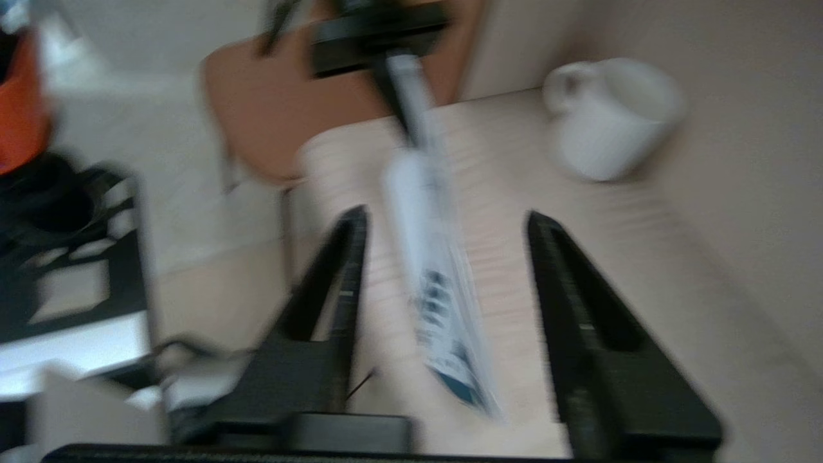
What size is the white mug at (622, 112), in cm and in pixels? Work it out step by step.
Physical size ≈ 12.3 cm
Edges: (559, 130), (682, 96)
Size in pixels = √((682 - 559)² + (130 - 96)²) = 128 px
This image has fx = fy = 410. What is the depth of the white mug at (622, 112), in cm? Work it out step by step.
Distance = focal length × physical size / size in pixels = 410 × 12.3 / 128 = 39.4 cm
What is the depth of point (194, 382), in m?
0.62
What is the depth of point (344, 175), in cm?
41.1
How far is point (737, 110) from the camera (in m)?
0.37
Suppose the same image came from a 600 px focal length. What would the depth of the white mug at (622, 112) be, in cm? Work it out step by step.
Distance = focal length × physical size / size in pixels = 600 × 12.3 / 128 = 57.7 cm
